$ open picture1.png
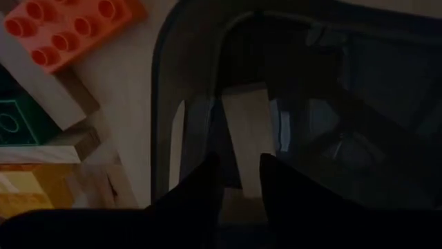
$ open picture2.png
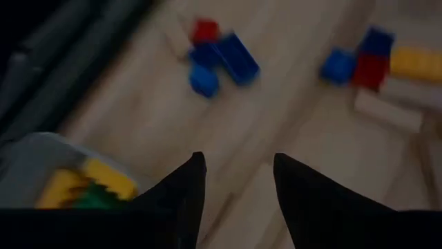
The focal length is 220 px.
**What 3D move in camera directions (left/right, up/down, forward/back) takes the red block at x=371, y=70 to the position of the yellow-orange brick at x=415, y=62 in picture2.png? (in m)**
right by 0.052m / up by 0.009m / forward by 0.001m

